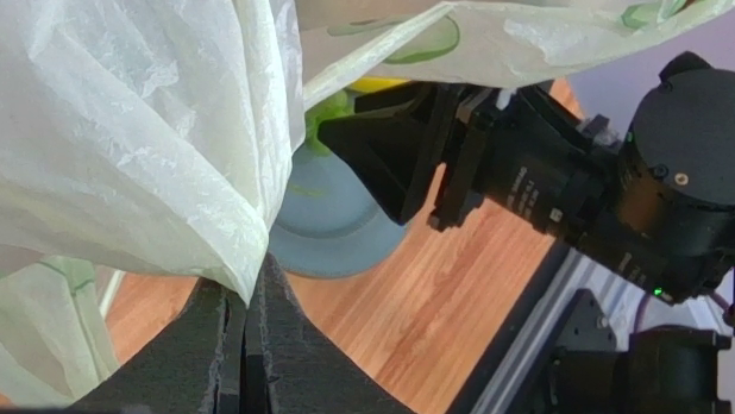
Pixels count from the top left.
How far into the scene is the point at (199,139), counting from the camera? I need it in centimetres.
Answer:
11.7 cm
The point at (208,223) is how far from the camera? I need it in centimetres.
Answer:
11.2 cm
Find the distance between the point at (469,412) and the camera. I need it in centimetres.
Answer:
62.1 cm
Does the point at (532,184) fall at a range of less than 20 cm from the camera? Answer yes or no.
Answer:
no
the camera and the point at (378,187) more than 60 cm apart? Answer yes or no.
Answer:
no
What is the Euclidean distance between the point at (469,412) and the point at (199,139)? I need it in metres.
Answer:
0.541 m
